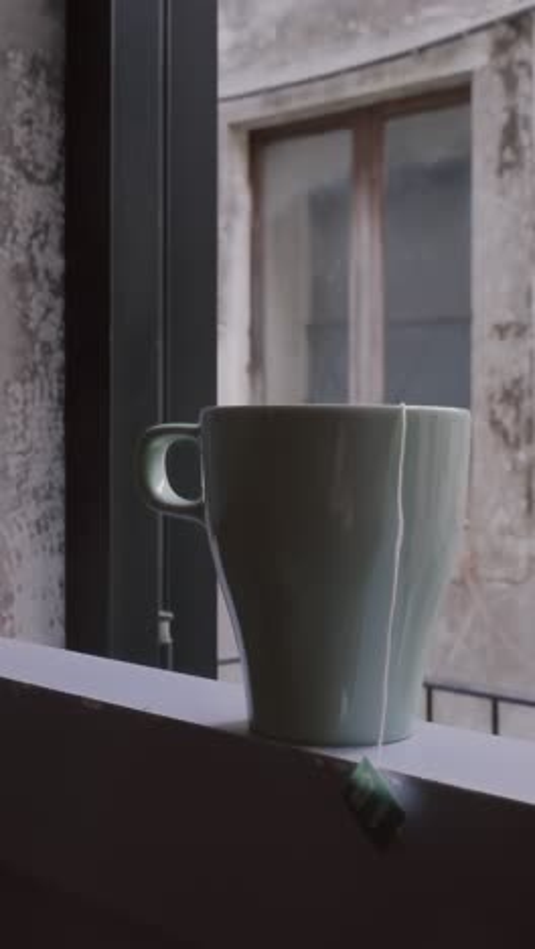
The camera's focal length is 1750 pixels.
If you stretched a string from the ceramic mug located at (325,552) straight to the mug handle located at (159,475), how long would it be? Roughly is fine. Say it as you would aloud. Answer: ninety-five millimetres
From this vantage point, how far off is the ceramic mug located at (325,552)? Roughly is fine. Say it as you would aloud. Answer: five hundred thirty-eight millimetres
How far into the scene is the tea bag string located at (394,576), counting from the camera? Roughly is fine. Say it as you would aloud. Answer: five hundred thirty-nine millimetres
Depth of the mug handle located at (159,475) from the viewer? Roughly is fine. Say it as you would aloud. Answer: six hundred twelve millimetres
